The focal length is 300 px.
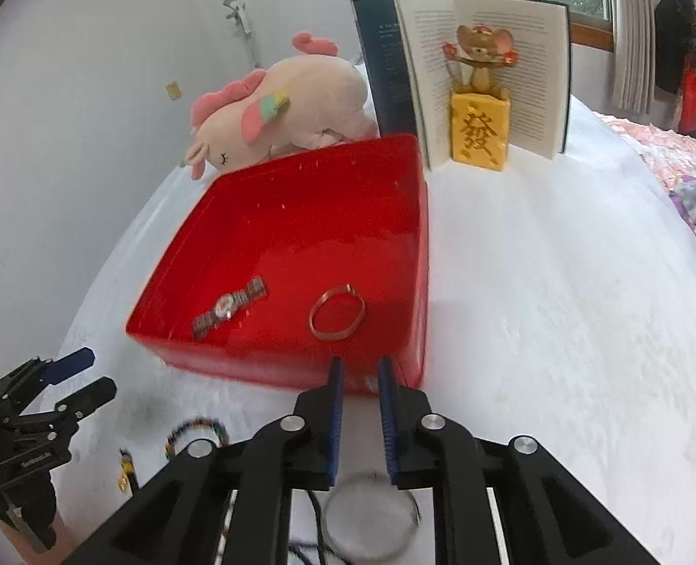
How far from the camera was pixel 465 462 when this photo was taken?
0.194 feet

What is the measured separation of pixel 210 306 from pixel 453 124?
343 mm

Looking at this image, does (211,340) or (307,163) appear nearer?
(211,340)

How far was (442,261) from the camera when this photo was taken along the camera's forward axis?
0.251 metres

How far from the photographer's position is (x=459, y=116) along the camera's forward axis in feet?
0.959

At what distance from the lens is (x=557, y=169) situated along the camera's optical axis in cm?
28.7

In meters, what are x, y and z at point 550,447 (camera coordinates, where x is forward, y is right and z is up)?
(0.136, 0.125, -0.102)

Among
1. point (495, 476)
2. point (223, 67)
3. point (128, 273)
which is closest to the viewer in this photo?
point (495, 476)

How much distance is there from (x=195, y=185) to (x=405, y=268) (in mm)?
483

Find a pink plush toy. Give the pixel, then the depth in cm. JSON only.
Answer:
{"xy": [285, 115], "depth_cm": 37.2}

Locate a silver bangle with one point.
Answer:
(370, 517)

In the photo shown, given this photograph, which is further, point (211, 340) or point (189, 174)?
point (189, 174)

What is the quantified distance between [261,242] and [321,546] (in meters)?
0.309

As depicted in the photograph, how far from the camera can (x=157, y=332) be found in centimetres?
25.7

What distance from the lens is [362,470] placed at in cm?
16.6

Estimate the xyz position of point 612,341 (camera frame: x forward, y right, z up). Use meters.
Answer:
(0.157, 0.196, -0.043)

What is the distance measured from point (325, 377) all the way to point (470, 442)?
0.120 metres

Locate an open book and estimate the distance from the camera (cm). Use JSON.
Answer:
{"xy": [538, 87], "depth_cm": 24.2}

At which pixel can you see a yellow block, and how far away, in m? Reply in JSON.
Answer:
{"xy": [480, 129], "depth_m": 0.289}

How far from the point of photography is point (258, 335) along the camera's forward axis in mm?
259

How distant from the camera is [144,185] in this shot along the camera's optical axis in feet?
3.660
